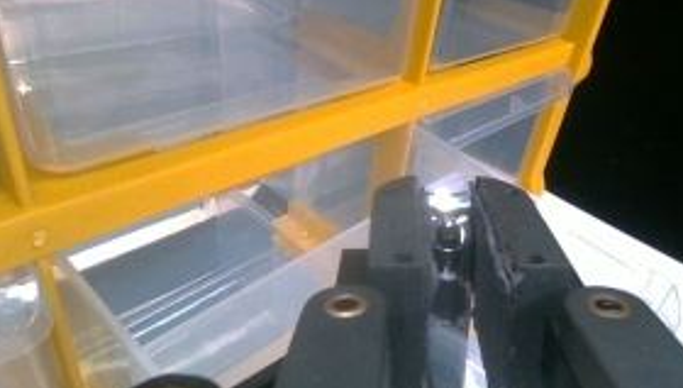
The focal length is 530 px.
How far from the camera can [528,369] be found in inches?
2.98

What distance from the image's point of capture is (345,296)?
0.074 metres

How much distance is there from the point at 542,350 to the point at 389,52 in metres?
0.121

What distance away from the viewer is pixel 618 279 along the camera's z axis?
43.9cm

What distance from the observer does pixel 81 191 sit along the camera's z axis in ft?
0.374

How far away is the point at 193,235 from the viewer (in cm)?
32.2

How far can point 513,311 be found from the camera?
7.3cm

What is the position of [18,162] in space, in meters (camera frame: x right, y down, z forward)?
(-0.059, -0.006, 0.102)

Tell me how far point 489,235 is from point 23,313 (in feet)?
0.317

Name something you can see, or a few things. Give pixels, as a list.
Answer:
- open drawer [196, 289]

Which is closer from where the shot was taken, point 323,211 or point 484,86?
point 484,86

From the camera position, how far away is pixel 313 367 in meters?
0.061

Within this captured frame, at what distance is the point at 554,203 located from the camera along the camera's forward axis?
0.525m

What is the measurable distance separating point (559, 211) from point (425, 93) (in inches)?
15.08

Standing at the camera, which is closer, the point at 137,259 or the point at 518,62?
the point at 518,62

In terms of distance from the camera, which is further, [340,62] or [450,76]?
[450,76]

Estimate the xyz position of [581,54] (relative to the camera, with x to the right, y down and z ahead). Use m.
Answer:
(0.123, -0.071, 0.260)
